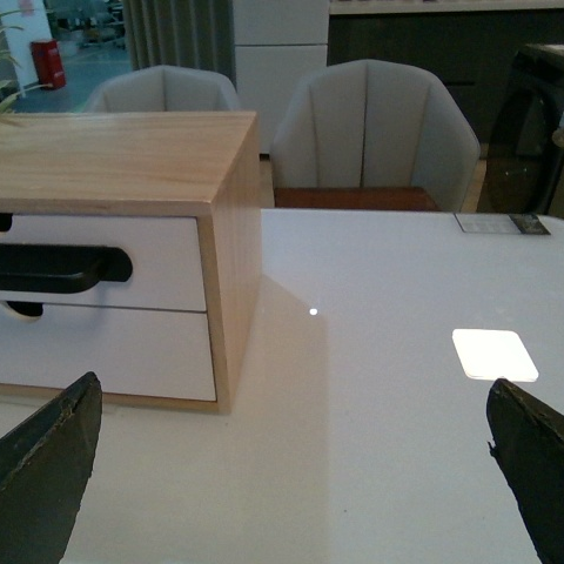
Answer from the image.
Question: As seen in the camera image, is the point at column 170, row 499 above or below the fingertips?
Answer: below

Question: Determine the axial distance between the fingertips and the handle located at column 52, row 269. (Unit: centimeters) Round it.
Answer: 22

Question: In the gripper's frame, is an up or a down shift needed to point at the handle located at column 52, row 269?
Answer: down

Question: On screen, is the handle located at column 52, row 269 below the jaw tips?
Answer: no

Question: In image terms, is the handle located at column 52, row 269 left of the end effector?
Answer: yes

